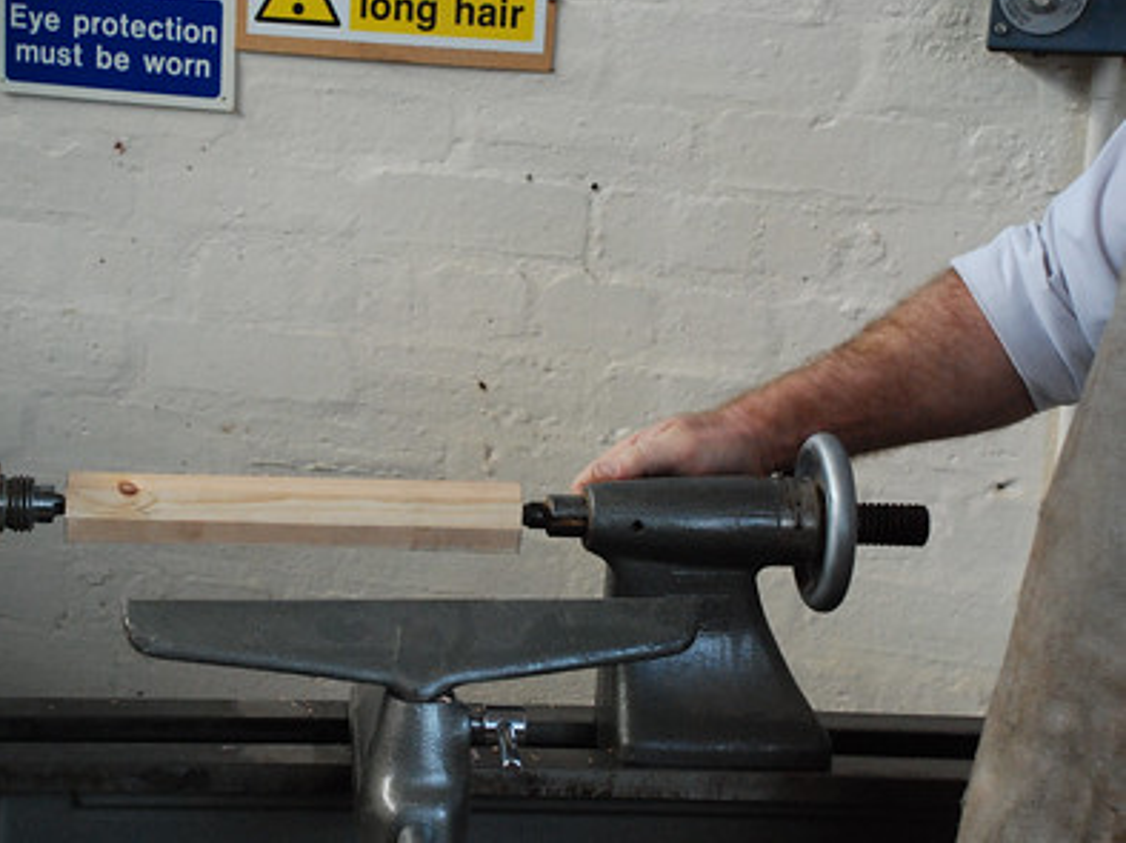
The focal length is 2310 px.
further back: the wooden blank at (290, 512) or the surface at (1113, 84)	surface at (1113, 84)
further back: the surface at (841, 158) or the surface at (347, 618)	surface at (841, 158)
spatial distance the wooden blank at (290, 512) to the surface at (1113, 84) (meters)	0.91
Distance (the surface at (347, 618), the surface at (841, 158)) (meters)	0.89
